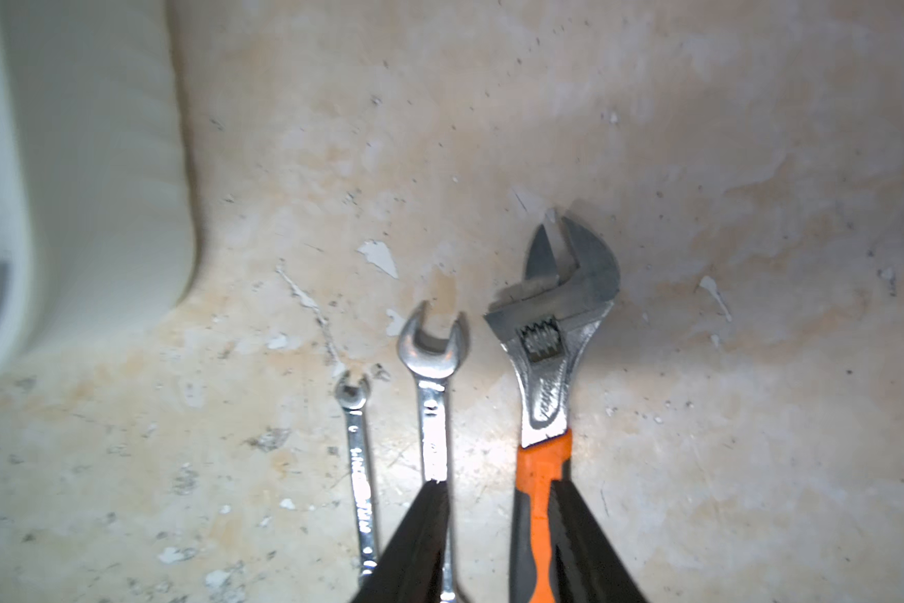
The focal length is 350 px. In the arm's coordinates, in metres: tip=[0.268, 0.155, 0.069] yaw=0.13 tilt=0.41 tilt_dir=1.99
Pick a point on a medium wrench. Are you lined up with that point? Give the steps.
Medium wrench: at (433, 406)
Spot straight below the gripper: (496, 415)
Gap right in the image ≈ -0.028 m
Gap up in the image ≈ 0.003 m
Image right, in the arm's axes = (cos(yaw), sin(yaw)) = (cos(0.13), sin(0.13)) = (0.992, 0.130)
Image up, in the arm's axes = (-sin(yaw), cos(yaw)) = (-0.130, 0.992)
Move = gap right × image right + gap up × image up = -0.028 × (0.992, 0.130) + 0.003 × (-0.130, 0.992) = (-0.028, -0.001) m
New position = tip + move = (0.268, 0.155) + (-0.028, -0.001) = (0.240, 0.154) m
Distance to move = √((-0.028)² + (-0.001)²) = 0.028 m
Lined up (within 0.02 m)? 0.028 ≥ 0.02, so no
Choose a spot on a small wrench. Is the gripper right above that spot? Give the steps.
Small wrench: at (360, 456)
Spot straight below the gripper: (496, 415)
Gap right in the image ≈ -0.064 m
Gap up in the image ≈ -0.022 m
Image right, in the arm's axes = (cos(yaw), sin(yaw)) = (cos(0.13), sin(0.13)) = (0.992, 0.130)
Image up, in the arm's axes = (-sin(yaw), cos(yaw)) = (-0.130, 0.992)
Move = gap right × image right + gap up × image up = -0.064 × (0.992, 0.130) + (-0.022) × (-0.130, 0.992) = (-0.061, -0.030) m
New position = tip + move = (0.268, 0.155) + (-0.061, -0.030) = (0.207, 0.125) m
Distance to move = √((-0.061)² + (-0.030)²) = 0.068 m
Lined up (within 0.02 m)? 0.068 ≥ 0.02, so no
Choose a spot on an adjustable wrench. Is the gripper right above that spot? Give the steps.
Adjustable wrench: at (557, 342)
Spot straight below the gripper: (496, 415)
Gap right in the image ≈ 0.026 m
Gap up in the image ≈ 0.032 m
Image right, in the arm's axes = (cos(yaw), sin(yaw)) = (cos(0.13), sin(0.13)) = (0.992, 0.130)
Image up, in the arm's axes = (-sin(yaw), cos(yaw)) = (-0.130, 0.992)
Move = gap right × image right + gap up × image up = 0.026 × (0.992, 0.130) + 0.032 × (-0.130, 0.992) = (0.022, 0.035) m
New position = tip + move = (0.268, 0.155) + (0.022, 0.035) = (0.290, 0.190) m
Distance to move = √(0.022² + 0.035²) = 0.041 m
Lined up (within 0.02 m)? 0.041 ≥ 0.02, so no
